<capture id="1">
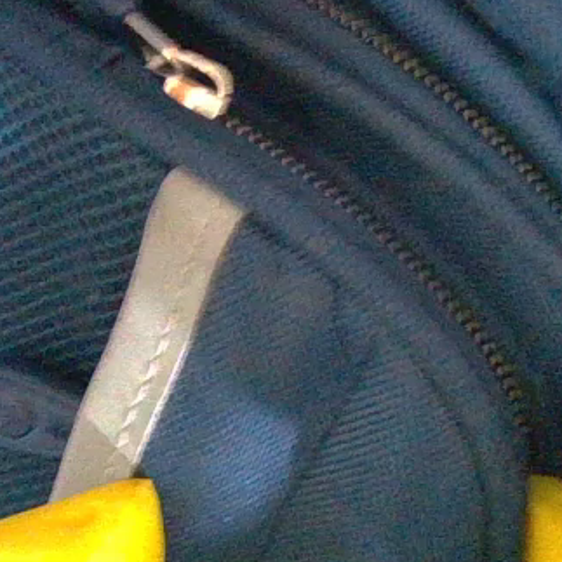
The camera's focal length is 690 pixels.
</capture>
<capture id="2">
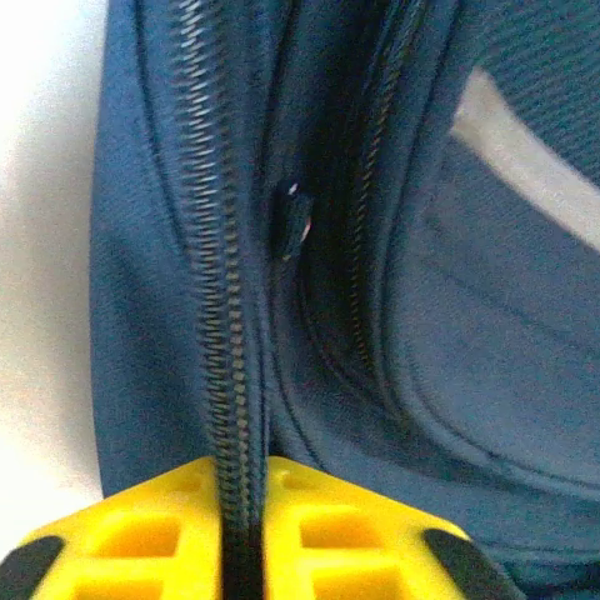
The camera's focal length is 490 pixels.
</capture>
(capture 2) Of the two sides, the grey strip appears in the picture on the right.
